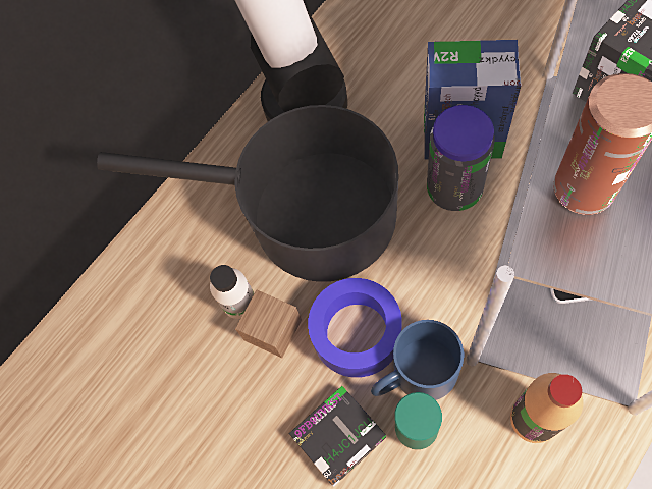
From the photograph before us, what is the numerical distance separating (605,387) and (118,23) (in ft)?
2.623

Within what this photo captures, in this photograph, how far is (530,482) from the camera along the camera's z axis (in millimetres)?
811

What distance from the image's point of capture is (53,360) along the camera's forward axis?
92.5cm

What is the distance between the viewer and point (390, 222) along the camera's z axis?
88.5 centimetres

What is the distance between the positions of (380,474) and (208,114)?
0.749 meters

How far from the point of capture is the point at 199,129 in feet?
4.291

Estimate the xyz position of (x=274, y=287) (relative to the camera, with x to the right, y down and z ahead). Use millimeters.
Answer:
(-67, 57, 934)

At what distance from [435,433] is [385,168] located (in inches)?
13.91

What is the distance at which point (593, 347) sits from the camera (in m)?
0.857

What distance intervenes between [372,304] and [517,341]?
0.605 feet

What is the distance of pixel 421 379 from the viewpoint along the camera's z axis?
2.836 ft

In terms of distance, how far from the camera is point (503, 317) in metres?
0.883

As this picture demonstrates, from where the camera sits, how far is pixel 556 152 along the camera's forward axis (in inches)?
24.76

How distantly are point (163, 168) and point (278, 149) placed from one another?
0.163m

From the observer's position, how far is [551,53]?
0.963 meters

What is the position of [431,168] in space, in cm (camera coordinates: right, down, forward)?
(13.2, -9.5, 88.7)

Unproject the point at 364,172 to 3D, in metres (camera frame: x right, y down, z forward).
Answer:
(0.053, -0.100, 0.983)

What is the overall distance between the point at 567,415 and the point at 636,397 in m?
0.182
